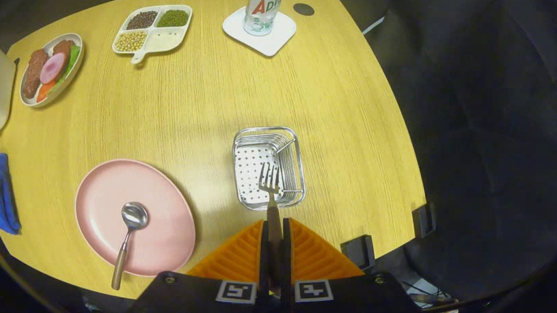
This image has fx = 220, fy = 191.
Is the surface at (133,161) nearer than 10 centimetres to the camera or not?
No.

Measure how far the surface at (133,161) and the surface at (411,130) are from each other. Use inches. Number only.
32.0

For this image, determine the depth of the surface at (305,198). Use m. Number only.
0.335

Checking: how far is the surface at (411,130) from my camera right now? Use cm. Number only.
70.1

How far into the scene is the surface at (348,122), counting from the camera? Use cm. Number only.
39.1

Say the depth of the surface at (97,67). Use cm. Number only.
29.6

